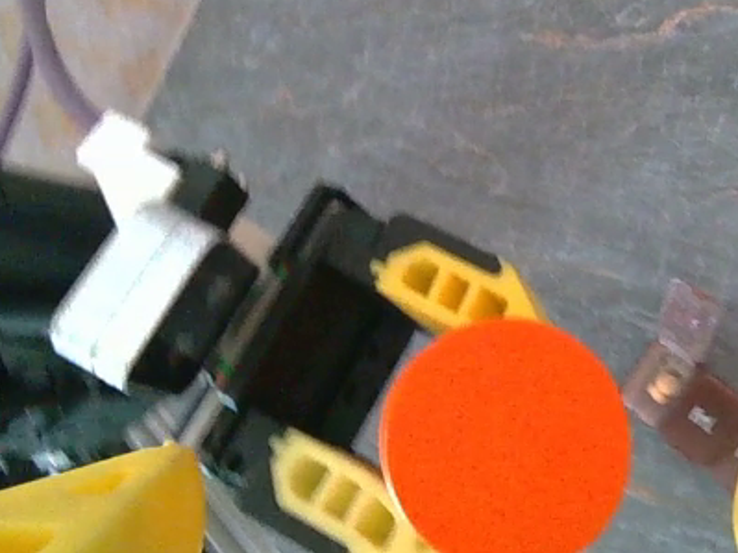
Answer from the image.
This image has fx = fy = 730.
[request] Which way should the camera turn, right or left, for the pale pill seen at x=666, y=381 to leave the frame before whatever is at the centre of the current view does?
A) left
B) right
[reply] A
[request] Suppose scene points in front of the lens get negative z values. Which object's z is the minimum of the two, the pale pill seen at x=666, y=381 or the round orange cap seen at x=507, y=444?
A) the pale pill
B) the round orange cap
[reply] A
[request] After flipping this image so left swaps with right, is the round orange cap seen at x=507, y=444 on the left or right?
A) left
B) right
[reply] A
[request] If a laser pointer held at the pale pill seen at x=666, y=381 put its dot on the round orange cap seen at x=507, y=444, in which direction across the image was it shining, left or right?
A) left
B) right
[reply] A
